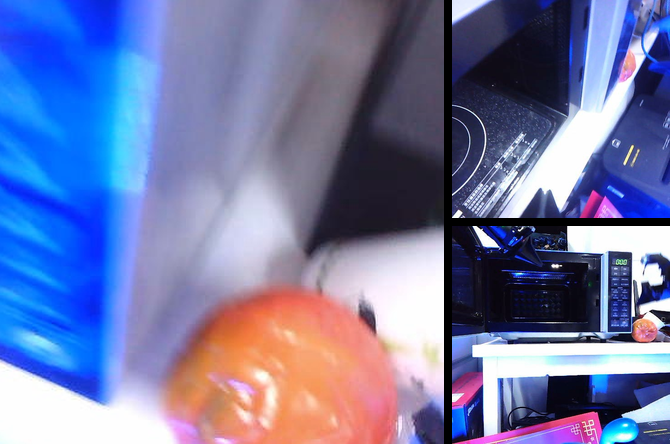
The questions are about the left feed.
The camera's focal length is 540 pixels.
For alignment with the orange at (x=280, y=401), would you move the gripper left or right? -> right
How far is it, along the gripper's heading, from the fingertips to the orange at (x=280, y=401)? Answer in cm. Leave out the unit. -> 4
